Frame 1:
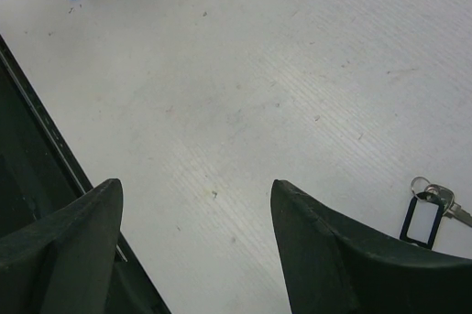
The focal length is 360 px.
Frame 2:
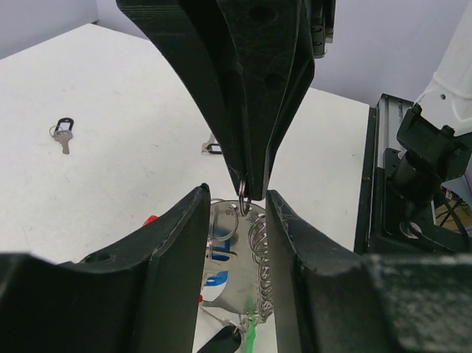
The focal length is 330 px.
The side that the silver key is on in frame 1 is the right.
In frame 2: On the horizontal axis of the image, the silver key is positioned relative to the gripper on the left.
